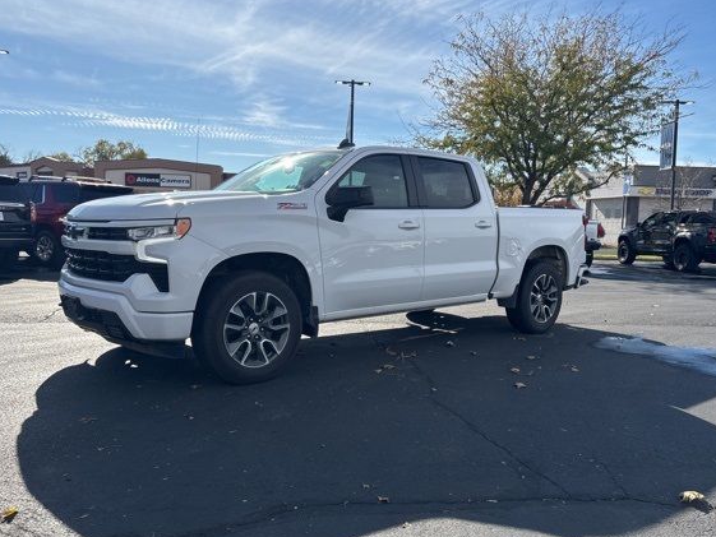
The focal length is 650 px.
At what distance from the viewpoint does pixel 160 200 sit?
5.12 metres

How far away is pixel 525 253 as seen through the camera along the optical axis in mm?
7818

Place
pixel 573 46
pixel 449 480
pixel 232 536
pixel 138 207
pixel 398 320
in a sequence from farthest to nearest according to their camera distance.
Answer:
pixel 573 46 → pixel 398 320 → pixel 138 207 → pixel 449 480 → pixel 232 536

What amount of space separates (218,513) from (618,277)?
53.2 feet

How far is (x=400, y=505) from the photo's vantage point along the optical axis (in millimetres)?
3462

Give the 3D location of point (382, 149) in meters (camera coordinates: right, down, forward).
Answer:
(0.24, -1.16, 6.38)

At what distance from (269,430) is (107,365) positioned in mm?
2318

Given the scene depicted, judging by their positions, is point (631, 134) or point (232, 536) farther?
point (631, 134)

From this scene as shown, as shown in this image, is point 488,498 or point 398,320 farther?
point 398,320

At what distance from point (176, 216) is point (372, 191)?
5.96 ft

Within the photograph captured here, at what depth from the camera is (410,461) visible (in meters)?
4.03

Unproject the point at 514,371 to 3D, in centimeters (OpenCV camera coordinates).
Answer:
(150, 99, 621)

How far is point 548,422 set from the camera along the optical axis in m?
4.80

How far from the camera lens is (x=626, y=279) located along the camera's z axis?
55.2 feet

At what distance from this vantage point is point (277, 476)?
3761mm

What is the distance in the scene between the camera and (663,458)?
4250 millimetres

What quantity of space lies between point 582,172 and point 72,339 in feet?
81.0

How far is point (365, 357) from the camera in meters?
6.63

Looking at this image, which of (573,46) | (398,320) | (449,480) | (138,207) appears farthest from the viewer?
(573,46)

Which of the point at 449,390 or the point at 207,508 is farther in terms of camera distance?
the point at 449,390

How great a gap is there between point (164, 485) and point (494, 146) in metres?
20.9

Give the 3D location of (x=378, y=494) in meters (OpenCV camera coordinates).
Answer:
(0.11, 1.25, 3.58)

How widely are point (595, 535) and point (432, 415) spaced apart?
176 cm
